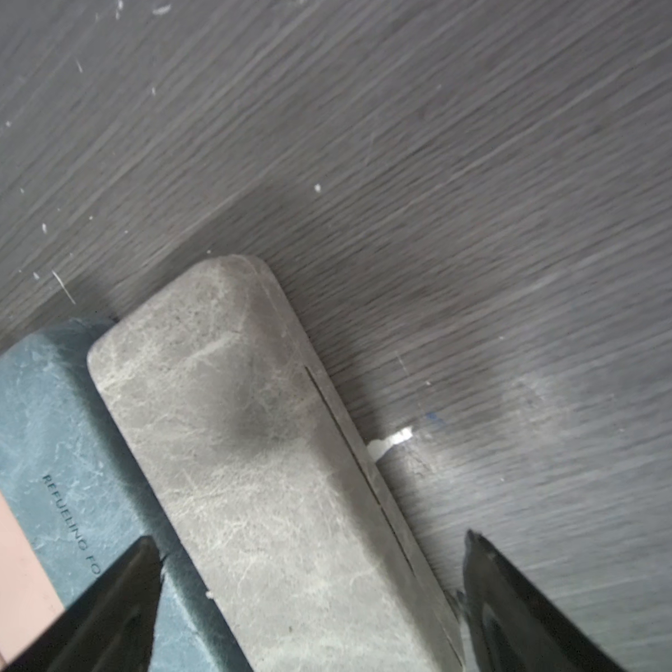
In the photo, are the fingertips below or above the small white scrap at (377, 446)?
below
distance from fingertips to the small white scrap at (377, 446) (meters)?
0.052
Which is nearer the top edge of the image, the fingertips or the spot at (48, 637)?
the fingertips
